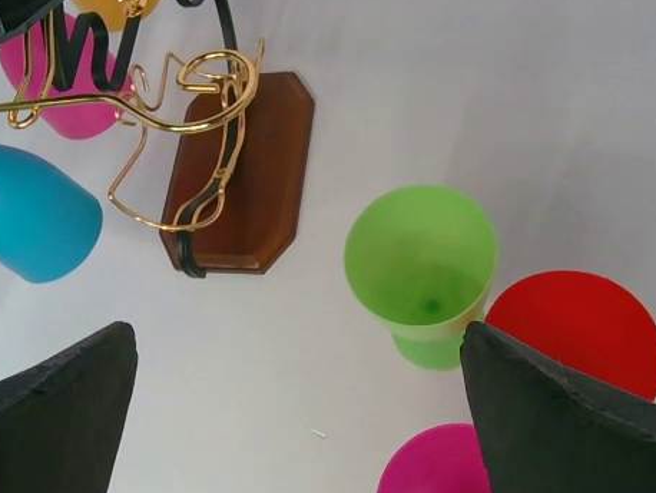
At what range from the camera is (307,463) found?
440 millimetres

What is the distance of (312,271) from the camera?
50.2 centimetres

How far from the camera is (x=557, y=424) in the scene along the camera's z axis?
9.5 centimetres

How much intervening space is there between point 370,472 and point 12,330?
0.388 meters

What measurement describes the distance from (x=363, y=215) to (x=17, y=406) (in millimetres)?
251

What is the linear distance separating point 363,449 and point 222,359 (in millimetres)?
146

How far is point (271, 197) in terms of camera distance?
52.4 cm

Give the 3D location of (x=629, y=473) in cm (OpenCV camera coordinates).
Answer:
(4.0, 3.0, 7.5)

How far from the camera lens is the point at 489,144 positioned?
0.511 m

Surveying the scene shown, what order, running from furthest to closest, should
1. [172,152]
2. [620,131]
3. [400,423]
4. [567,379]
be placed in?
1. [172,152]
2. [620,131]
3. [400,423]
4. [567,379]

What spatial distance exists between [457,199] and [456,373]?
6.98 inches

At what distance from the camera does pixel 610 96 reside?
501 millimetres

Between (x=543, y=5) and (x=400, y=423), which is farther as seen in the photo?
(x=543, y=5)

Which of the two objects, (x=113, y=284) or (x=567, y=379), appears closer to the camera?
(x=567, y=379)

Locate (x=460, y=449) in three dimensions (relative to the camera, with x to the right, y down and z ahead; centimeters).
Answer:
(6.6, 10.1, 27.6)

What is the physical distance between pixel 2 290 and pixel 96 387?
54.8 cm

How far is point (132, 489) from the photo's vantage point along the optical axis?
1.520 ft

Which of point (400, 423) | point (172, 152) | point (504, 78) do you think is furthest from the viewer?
point (172, 152)

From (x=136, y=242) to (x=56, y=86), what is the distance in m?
0.271

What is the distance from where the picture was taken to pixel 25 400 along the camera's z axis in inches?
3.46

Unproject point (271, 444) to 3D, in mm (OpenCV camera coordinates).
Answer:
(-47, 163, 452)

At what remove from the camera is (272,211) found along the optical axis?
51.8 centimetres
